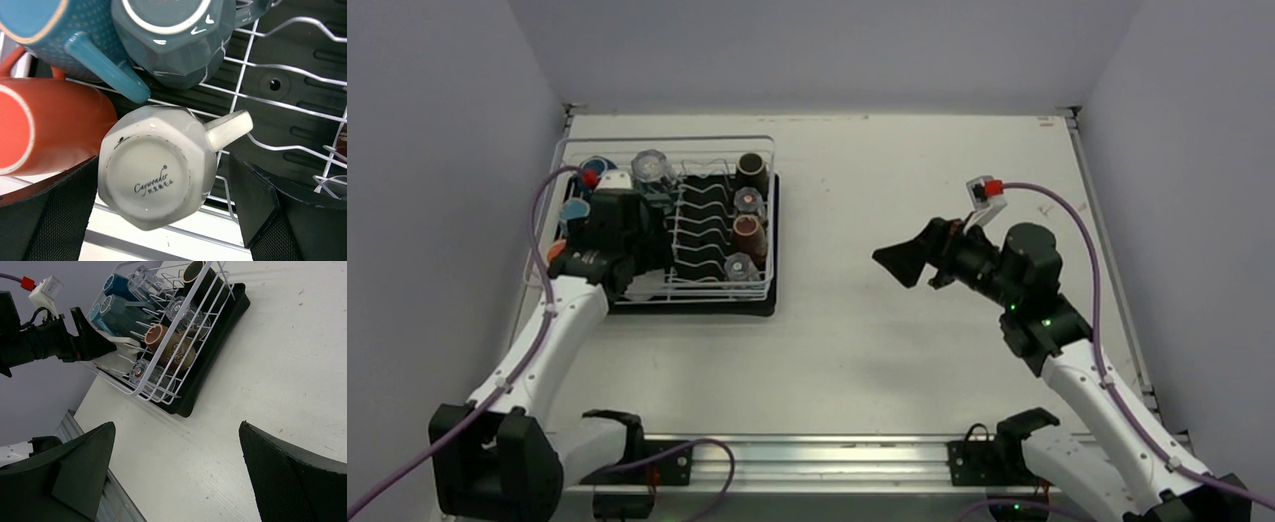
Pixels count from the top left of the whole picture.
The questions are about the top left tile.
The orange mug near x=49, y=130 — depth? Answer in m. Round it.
0.14
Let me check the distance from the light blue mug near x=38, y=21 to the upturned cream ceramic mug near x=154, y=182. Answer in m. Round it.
0.11
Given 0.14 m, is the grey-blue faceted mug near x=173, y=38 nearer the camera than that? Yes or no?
yes
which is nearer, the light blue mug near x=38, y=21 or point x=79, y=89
light blue mug near x=38, y=21
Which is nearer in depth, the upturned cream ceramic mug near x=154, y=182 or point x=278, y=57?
upturned cream ceramic mug near x=154, y=182
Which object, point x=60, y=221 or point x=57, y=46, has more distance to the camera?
point x=57, y=46
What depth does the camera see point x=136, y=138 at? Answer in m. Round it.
0.11
